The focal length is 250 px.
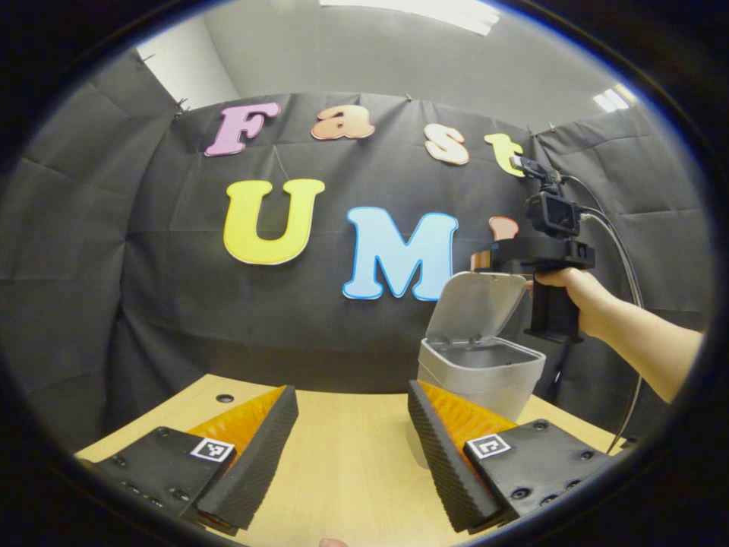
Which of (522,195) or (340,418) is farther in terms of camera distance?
(522,195)

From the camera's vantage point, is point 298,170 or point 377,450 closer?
point 377,450

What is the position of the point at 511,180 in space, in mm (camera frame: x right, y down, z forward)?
(683, -488, 898)

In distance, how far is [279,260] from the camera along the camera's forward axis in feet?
2.446

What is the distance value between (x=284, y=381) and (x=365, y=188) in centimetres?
82.4

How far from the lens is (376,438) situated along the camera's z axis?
0.476 metres

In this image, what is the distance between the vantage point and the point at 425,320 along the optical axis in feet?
2.541

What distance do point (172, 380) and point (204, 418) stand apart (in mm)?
440

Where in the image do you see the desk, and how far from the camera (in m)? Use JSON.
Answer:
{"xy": [342, 463], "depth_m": 0.361}

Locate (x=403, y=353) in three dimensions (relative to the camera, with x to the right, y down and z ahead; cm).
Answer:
(13.3, 30.1, 76.2)

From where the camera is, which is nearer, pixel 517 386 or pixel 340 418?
pixel 517 386

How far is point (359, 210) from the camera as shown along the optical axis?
796mm

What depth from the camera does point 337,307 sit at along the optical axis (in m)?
0.757

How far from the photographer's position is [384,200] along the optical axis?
32.51 inches

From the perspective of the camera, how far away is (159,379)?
25.78 inches

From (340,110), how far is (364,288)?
2.924 ft

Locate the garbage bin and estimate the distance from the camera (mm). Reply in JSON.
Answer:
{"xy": [481, 376], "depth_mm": 321}

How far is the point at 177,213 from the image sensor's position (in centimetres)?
72.0

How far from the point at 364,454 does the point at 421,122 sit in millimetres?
1355
